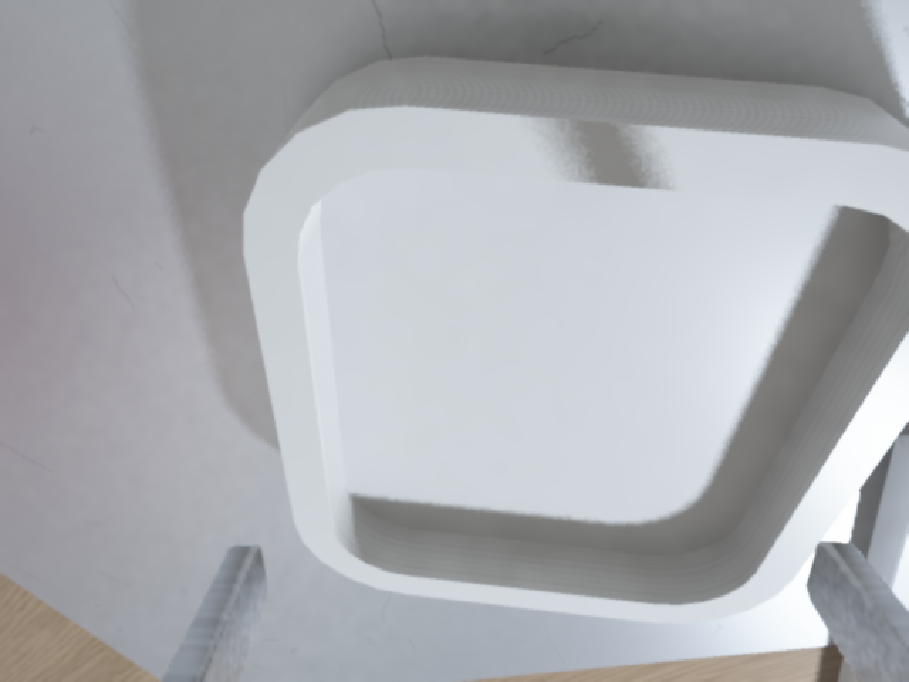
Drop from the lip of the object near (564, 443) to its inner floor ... 0.5 in
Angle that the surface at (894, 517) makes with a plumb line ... 0°
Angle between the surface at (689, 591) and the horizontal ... 90°
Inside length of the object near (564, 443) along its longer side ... 4.1 in
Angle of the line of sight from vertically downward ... 40°
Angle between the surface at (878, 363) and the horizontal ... 89°
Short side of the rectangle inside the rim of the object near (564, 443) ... 3.7 in
